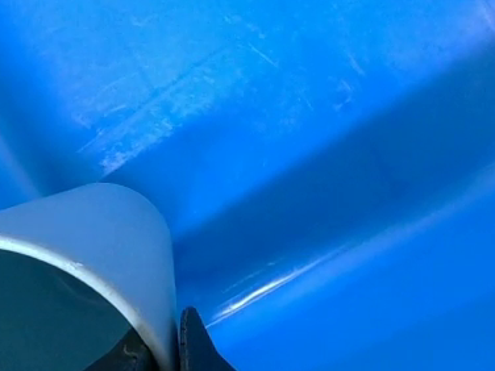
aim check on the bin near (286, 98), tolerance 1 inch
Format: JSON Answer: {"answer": false}
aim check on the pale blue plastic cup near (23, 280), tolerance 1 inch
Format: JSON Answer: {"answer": false}
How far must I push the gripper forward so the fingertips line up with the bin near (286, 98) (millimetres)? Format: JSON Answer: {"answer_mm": 124}
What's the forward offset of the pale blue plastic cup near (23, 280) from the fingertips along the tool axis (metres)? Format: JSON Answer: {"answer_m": 0.036}
